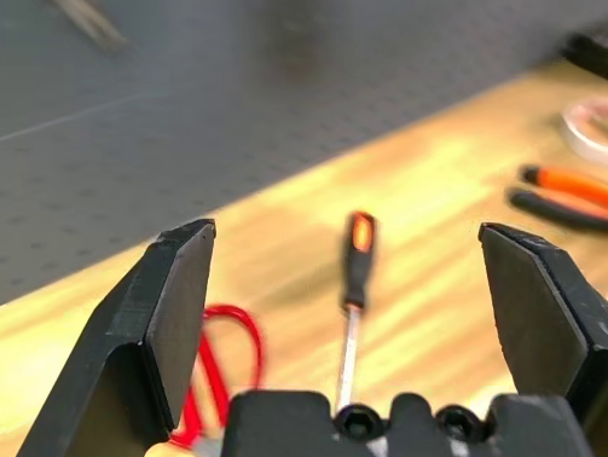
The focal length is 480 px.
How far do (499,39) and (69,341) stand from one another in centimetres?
46.7

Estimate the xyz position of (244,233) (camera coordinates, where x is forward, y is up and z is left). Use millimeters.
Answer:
(393, -4, 49)

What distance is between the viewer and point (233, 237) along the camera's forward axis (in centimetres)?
39.1

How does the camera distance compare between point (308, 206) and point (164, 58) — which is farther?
point (308, 206)

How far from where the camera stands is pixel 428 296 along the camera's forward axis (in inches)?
13.20

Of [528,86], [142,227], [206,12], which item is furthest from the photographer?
[528,86]

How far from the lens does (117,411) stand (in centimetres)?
8.0

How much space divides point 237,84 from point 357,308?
0.597 ft

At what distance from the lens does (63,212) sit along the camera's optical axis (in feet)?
1.09

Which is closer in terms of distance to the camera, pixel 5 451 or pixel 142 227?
pixel 5 451

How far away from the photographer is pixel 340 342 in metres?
0.32

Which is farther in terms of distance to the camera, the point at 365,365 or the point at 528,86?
the point at 528,86

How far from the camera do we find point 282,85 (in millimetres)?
366

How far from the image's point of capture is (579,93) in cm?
49.6

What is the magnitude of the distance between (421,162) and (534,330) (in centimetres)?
36.0

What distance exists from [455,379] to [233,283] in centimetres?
16.8

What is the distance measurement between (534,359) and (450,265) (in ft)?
0.89

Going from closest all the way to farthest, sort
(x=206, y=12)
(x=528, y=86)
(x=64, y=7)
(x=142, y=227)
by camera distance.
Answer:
(x=64, y=7)
(x=206, y=12)
(x=142, y=227)
(x=528, y=86)

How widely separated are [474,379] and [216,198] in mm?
239

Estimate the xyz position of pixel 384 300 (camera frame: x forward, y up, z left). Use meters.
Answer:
(0.337, -0.050, -0.057)

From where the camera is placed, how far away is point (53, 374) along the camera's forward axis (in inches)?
12.39

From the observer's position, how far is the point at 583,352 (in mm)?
74

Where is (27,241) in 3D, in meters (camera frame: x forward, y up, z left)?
(0.332, -0.008, 0.192)
